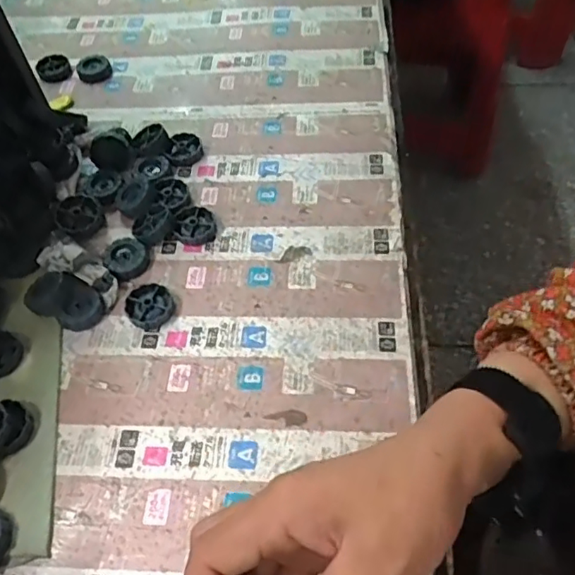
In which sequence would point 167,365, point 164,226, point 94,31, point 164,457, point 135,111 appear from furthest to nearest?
point 94,31 > point 135,111 > point 164,226 > point 167,365 > point 164,457

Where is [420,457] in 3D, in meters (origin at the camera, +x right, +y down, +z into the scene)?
(0.060, 0.077, 0.255)

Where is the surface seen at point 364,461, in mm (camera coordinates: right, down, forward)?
(35, 80, 258)

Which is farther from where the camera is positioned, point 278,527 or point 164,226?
point 164,226

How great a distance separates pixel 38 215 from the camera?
505 mm

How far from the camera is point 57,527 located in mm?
375

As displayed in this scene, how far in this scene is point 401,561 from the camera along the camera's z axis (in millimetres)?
230

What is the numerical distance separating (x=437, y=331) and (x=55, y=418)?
91.7cm

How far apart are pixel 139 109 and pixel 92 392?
0.329m

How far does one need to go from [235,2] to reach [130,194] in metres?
0.346

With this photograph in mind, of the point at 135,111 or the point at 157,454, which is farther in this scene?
the point at 135,111

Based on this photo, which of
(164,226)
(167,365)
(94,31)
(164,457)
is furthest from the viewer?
(94,31)

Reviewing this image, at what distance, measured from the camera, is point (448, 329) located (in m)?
1.192

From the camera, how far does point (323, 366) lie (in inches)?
17.08

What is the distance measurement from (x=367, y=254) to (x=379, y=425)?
153 mm

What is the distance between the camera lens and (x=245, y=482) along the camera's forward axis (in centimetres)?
38.6

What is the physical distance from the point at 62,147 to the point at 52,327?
190 millimetres

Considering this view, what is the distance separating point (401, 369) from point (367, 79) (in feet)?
1.067

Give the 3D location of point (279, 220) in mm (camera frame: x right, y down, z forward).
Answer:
(-7, -61, 511)

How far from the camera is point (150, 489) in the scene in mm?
387

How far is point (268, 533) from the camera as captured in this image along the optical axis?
24.1 cm

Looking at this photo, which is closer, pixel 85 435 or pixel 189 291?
pixel 85 435

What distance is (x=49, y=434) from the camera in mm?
413
